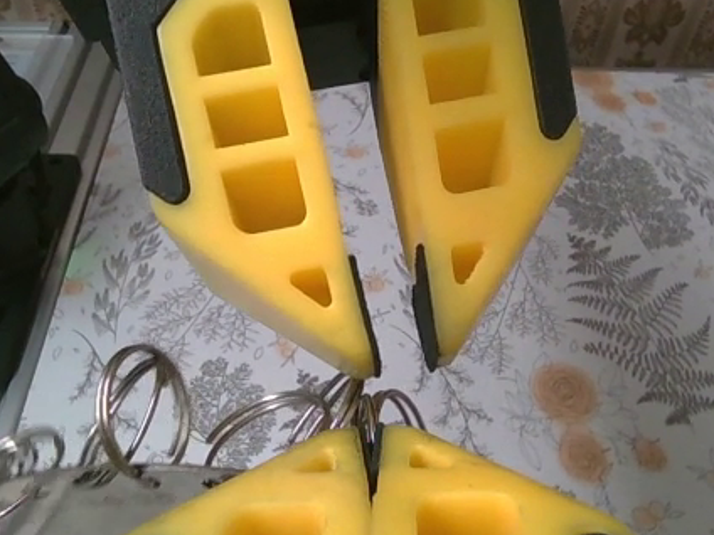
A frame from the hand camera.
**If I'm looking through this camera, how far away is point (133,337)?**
16.5 inches

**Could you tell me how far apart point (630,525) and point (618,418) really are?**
2.5 inches

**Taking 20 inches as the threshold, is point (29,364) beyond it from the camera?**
nope

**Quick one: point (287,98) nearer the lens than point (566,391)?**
yep

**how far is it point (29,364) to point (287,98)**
14.7 inches

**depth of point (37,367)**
15.8 inches

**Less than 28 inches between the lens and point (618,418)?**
yep

